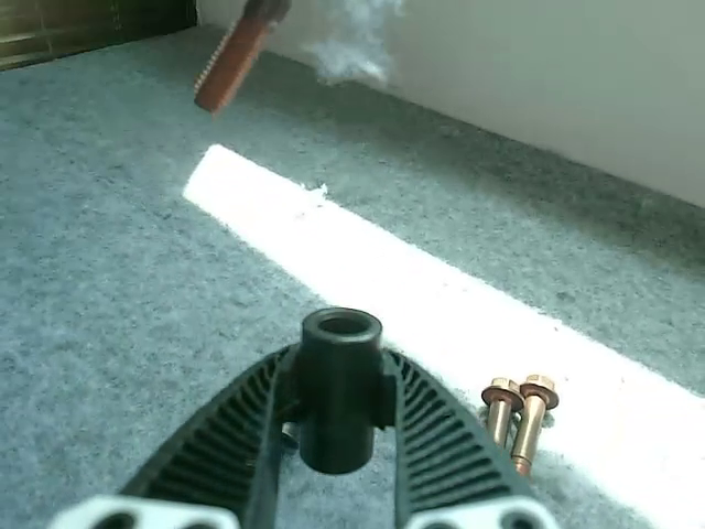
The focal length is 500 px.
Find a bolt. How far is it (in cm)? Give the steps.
Position in the image: (540, 393)
Opposite edges: (528, 475), (541, 376)
Size in the image = sqrt((541 - 528)^2 + (475 - 376)^2) = 100 px
True size ≈ 4.7 cm
Distance = focal length * true size / size in the image = 500 * 4.7 / 100 = 23.5 cm
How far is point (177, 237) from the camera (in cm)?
33.9
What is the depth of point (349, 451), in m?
0.118
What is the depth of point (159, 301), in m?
0.294
